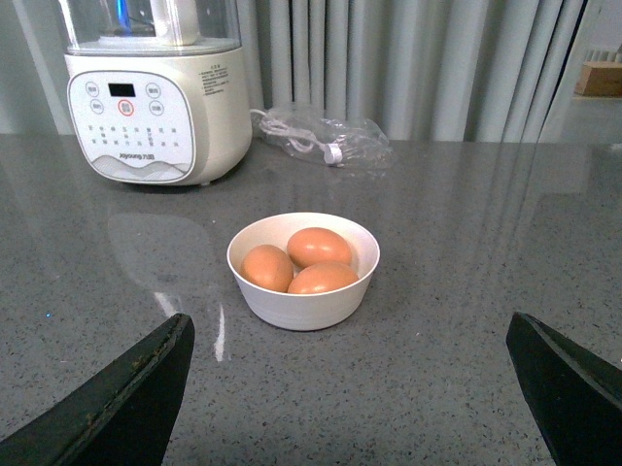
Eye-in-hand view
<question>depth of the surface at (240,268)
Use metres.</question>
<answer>0.303 m</answer>
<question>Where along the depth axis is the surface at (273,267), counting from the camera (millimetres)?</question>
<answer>293 mm</answer>
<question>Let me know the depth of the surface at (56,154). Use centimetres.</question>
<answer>64.1 cm</answer>
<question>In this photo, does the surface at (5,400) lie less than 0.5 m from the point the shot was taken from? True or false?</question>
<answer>true</answer>
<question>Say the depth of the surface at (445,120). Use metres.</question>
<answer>0.703 m</answer>
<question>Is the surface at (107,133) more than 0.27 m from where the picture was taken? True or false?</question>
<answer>true</answer>
